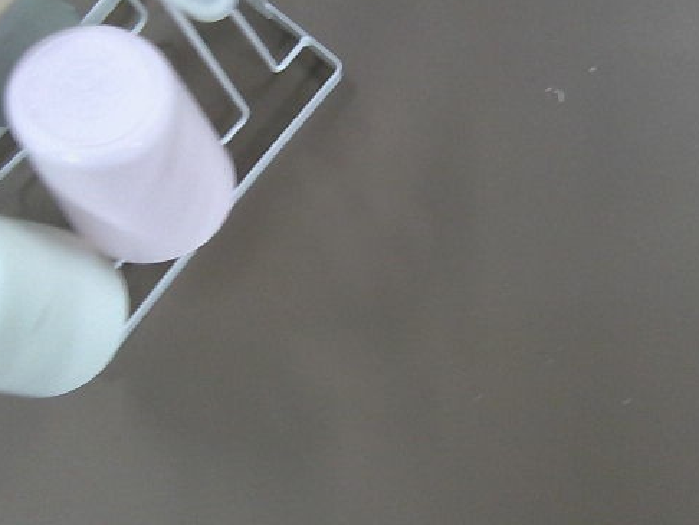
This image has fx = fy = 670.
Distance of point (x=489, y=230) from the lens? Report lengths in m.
0.381 m
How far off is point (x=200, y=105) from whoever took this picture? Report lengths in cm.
38.2 cm
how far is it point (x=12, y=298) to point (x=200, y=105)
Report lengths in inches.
7.5 in
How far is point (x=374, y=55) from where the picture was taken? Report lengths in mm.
388 mm
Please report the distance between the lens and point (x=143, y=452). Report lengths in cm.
36.9 cm
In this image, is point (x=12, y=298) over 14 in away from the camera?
Nope
